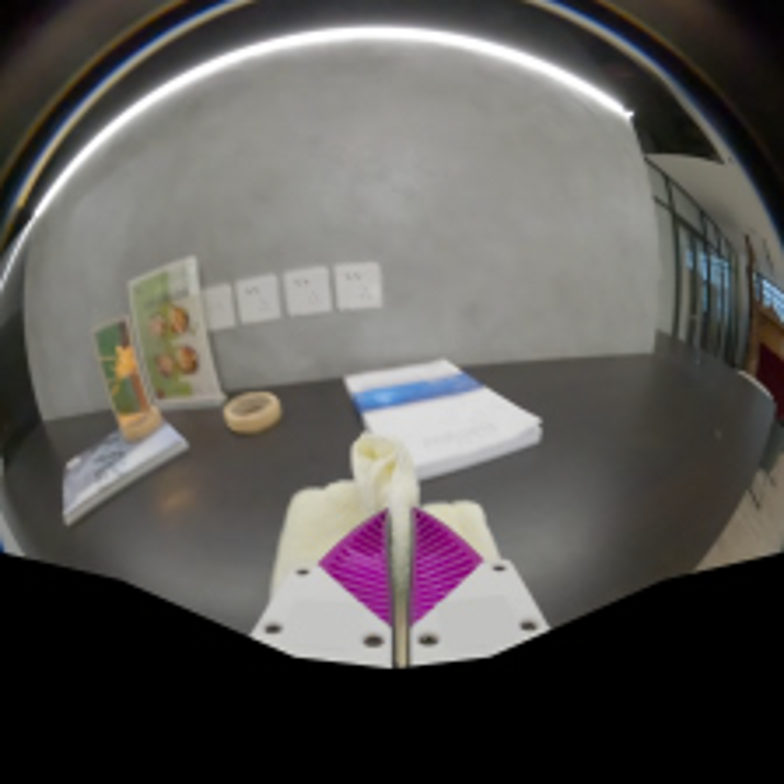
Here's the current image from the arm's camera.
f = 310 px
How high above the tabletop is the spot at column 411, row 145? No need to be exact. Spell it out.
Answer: fifty centimetres
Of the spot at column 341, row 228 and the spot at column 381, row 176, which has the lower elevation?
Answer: the spot at column 341, row 228
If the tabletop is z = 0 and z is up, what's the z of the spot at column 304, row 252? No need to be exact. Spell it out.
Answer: twenty-seven centimetres
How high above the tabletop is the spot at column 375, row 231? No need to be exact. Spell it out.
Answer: thirty centimetres
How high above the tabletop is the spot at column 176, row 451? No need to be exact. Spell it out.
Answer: zero centimetres
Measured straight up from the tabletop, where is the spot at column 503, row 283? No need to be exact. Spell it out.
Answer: eighteen centimetres
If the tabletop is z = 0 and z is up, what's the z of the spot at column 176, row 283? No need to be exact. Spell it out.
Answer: twenty-seven centimetres
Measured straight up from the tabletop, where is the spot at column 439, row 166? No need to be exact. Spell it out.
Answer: forty-four centimetres
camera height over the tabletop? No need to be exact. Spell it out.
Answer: twenty-three centimetres
